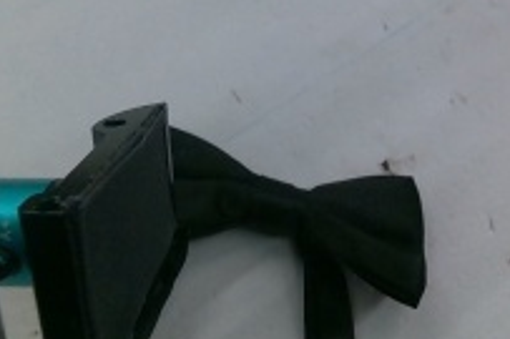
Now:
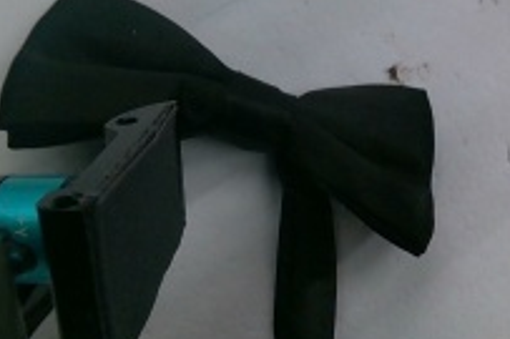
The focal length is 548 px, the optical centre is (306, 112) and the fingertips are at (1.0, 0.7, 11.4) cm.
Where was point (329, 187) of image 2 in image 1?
[343, 260]
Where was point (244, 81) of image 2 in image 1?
[267, 182]
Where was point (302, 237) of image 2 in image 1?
[323, 303]
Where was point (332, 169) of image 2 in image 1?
[341, 243]
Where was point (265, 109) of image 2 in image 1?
[284, 201]
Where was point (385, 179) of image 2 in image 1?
[384, 248]
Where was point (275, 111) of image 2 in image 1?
[291, 203]
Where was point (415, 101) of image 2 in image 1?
[405, 185]
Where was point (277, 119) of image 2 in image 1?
[294, 208]
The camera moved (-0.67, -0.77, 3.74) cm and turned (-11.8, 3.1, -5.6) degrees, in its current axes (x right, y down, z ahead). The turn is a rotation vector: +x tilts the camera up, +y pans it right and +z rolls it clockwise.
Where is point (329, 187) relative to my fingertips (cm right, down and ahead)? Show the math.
Match in image 1: (343, 260)
Lens distortion: small
Without the rotation = (343, 260) rotated by (11.8, -3.1, 5.6) degrees = (304, 145)
Shift in y = 145 - 187 = -42 px
Pixels from centre = 145 - 112 = 33 px
Depth = (focal length * move down - pixels from centre * move ahead) / shift = (548 * (-0.77) - 33 * 3.74) / (-42) = (-421.96 - 123.42) / (-42) = -545.38 / (-42) = 13.0 cm
Right of the camera = (x - centre x) * depth / focal length = (329 - 306) * 13.0 / 548 = 0.5 cm
Down from the camera = (y - centre y) * depth / focal length = (187 - 112) * 13.0 / 548 = 1.8 cm
From the fingertips = (right, down, depth) - fingertips = (0.5, 1.8, 13.0) - (1.0, 0.7, 11.4) = (-0.5, 1.1, 1.6) cm
Is that point where the fingertips would close? maybe
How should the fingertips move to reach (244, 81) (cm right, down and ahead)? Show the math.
Match in image 1: (267, 182)
Lens distortion: small
Without the rotation = (267, 182) rotated by (11.8, -3.1, 5.6) degrees = (236, 63)
Shift in y = 63 - 81 = -18 px
Pixels from centre = 63 - 112 = -49 px
Depth = (focal length * move down - pixels from centre * move ahead) / shift = (548 * (-0.77) - (-49) * 3.74) / (-18) = (-421.96 - (-183.26)) / (-18) = -238.7 / (-18) = 13.3 cm
Right of the camera = (x - centre x) * depth / focal length = (244 - 306) * 13.3 / 548 = -1.5 cm
Down from the camera = (y - centre y) * depth / focal length = (81 - 112) * 13.3 / 548 = -0.8 cm
From the fingertips = (right, down, depth) - fingertips = (-1.5, -0.8, 13.3) - (1.0, 0.7, 11.4) = (-2.5, -1.5, 1.9) cm
Is that point where the fingertips would close? no
